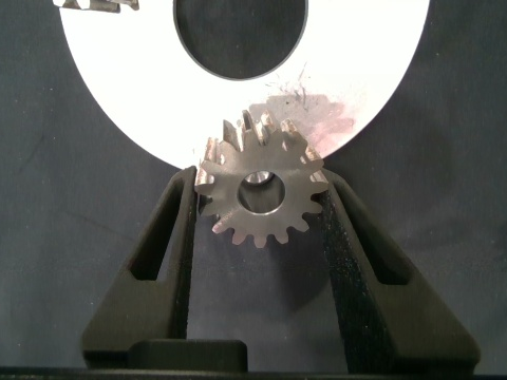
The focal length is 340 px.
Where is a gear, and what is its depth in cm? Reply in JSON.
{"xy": [259, 191], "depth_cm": 12.1}
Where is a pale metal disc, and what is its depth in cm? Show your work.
Pixel: (167, 101)
Endpoints: (86, 83), (397, 83)
Apparent span = 397 - 86 = 311 px
Real span: about 12.9 cm
Distance from the camera = focal length * real span / apparent span = 340 * 12.9 / 311 = 14.1 cm
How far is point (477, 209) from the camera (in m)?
0.168
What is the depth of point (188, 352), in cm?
6.0
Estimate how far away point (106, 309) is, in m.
0.070
